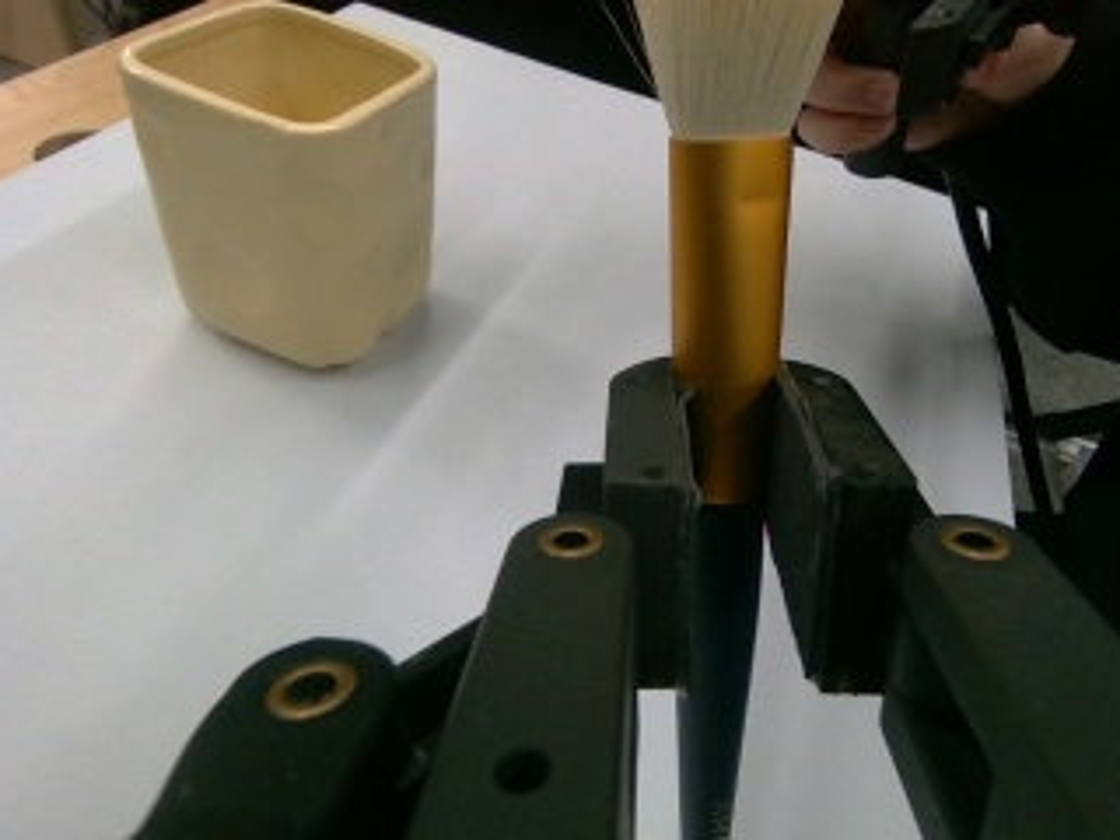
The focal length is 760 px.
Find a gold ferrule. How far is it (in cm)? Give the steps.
Pixel: (726, 173)
Endpoints: (729, 141), (729, 502)
Span in pixels = 502 − 141 = 361 px
Physical span ≈ 4.2 cm
Depth = focal length × physical span ÷ span in pixels = 760 × 4.2 ÷ 361 = 8.8 cm
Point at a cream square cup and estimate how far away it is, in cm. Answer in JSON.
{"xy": [264, 148], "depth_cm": 24.2}
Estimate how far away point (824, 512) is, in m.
0.07
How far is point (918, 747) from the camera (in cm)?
6.9
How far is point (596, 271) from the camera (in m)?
0.40
